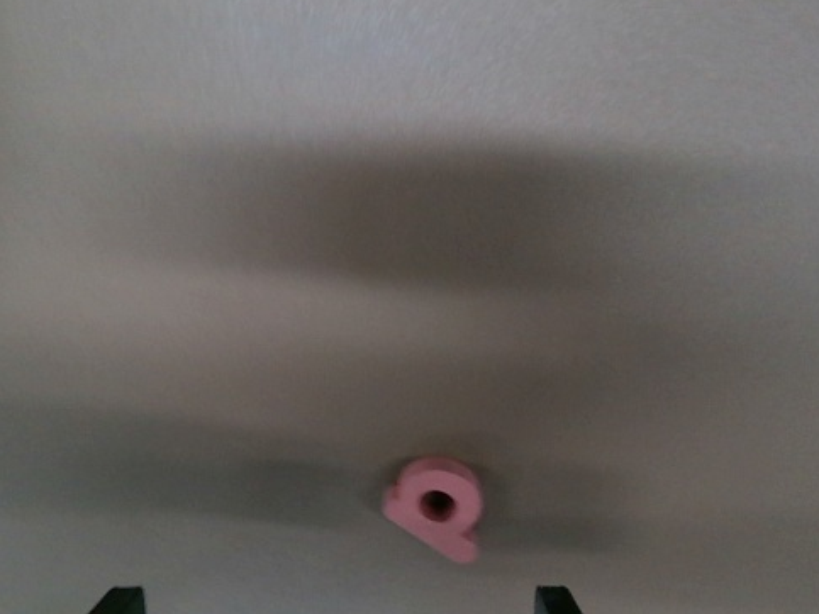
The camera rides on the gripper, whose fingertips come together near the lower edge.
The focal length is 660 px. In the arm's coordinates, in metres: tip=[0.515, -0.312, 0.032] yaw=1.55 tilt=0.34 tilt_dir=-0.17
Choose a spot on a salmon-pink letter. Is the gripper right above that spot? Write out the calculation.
Salmon-pink letter: at (434, 509)
Going straight down, the gripper lands at: (355, 505)
Error right in the image: about 0.024 m
Error up in the image: about 0.000 m
Image right, in the arm's axes = (cos(yaw), sin(yaw)) = (cos(1.55), sin(1.55)) = (0.021, 1.000)
Image up, in the arm's axes = (-sin(yaw), cos(yaw)) = (-1.000, 0.021)
Move = error right * image right + error up * image up = 0.024 * (0.021, 1.000) + 0.000 * (-1.000, 0.021) = (0.001, 0.024) m
Target = tip + move = (0.515, -0.312) + (0.001, 0.024) = (0.516, -0.288) m
Length of the move = sqrt(0.001^2 + 0.024^2) = 0.024 m
Lined up (within 0.02 m)? 0.024 >= 0.02, so no
